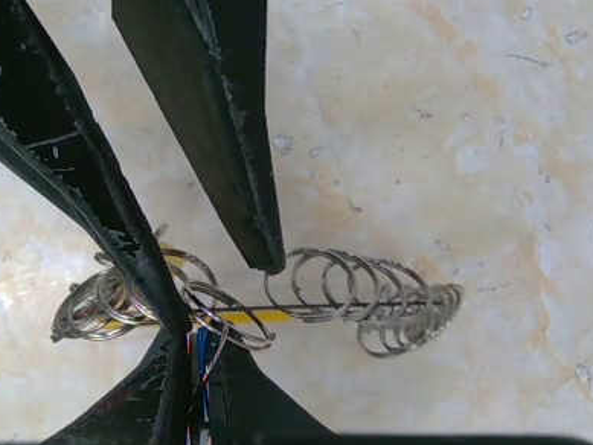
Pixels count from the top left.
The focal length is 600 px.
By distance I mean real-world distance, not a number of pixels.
Query: Give me the direct distance from the spot at x=532, y=393 to the spot at x=46, y=154.
Result: 25.5 centimeters.
Query: Which is the more distant of the spot at x=98, y=206 and the spot at x=532, y=393?
Result: The spot at x=532, y=393.
Query: For this image, determine the depth of the spot at x=455, y=201.
Result: 28.2 centimeters.
Query: Which object has the greater depth, the spot at x=46, y=154 or the spot at x=299, y=276?
Result: The spot at x=299, y=276.
Query: How far away from the viewer does the spot at x=60, y=238 sit?
Result: 25.5 centimeters.
Query: Estimate the distance between the camera and the spot at x=383, y=20.
Result: 28.5 centimeters.
Query: In the actual world, the spot at x=98, y=206 is how far from the spot at x=455, y=201?
Result: 21.3 centimeters.
